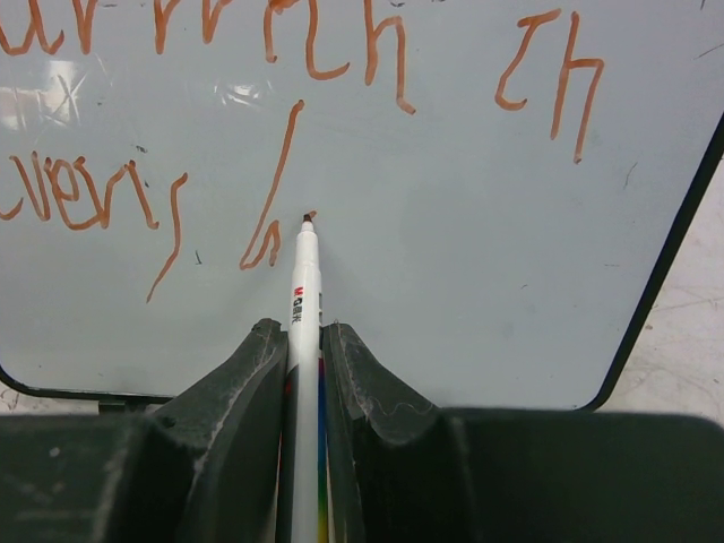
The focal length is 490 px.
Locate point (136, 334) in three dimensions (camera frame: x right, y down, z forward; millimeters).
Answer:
(-103, 29, 214)

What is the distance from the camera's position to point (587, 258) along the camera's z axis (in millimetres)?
196

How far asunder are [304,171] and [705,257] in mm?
303

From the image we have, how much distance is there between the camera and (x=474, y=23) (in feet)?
0.498

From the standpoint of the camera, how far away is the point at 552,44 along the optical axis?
156mm

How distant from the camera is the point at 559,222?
18.7 cm

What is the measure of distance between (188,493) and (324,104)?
14.2 centimetres

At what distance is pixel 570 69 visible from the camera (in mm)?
159

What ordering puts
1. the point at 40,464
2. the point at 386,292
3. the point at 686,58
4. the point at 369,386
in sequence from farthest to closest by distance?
the point at 386,292 → the point at 686,58 → the point at 369,386 → the point at 40,464

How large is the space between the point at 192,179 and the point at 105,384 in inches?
4.78

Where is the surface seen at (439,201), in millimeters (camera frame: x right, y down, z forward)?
(28, -25, 182)

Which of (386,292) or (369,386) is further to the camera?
(386,292)

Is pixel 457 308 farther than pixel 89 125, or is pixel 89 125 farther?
pixel 457 308

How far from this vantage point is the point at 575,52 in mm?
157

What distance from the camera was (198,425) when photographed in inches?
2.67

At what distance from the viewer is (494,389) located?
234 millimetres

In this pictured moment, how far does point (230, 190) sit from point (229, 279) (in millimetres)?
40

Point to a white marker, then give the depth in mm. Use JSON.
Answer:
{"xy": [304, 283], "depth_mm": 155}
